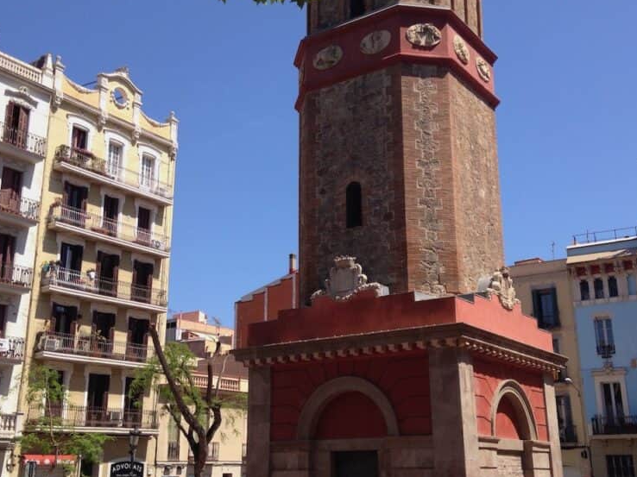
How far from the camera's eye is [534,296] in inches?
1623

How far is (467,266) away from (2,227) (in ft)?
70.1

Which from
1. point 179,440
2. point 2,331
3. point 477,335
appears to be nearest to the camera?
point 477,335

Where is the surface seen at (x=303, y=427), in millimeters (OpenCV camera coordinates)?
(-318, 4039, 17056)

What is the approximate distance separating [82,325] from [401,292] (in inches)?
833

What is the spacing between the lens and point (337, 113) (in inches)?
767

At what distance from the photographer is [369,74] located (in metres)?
19.2

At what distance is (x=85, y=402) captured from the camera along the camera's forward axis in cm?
3363

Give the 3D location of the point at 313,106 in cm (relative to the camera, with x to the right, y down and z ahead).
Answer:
(-12, -334, 2004)

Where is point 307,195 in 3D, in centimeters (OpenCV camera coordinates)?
(-26, -106, 1948)

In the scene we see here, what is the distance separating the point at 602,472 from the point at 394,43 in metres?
26.6

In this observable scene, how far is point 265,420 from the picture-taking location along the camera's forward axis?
17649 millimetres

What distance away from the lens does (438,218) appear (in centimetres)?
1774

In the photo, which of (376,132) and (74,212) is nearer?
(376,132)

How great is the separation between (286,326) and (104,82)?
76.7 ft

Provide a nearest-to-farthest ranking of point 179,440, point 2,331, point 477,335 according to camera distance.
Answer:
point 477,335, point 2,331, point 179,440

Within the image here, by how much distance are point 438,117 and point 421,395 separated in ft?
21.7

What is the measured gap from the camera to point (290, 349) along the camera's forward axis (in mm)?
17416

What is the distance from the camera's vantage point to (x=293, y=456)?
17.0 meters

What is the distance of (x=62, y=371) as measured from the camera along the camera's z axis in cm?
3314

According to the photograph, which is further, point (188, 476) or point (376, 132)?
point (188, 476)

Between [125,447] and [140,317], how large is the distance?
19.0 feet

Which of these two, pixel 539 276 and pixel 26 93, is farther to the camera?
pixel 539 276
